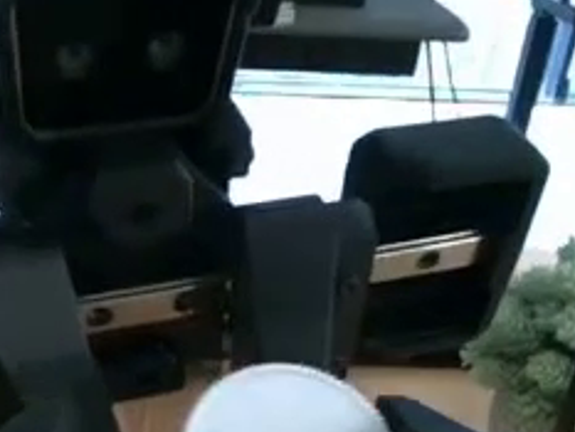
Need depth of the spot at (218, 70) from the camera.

Its depth is about 15.6 cm.

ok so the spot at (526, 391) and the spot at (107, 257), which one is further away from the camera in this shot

I'd go with the spot at (526, 391).

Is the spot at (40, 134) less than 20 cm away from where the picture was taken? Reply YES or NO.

YES.

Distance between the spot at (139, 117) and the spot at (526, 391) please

Just about 32.7 cm.

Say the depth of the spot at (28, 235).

Roughly 14.2 cm from the viewpoint.

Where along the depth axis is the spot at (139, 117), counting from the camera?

Looks like 15.4 cm.

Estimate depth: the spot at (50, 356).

Maybe 12.8 cm.

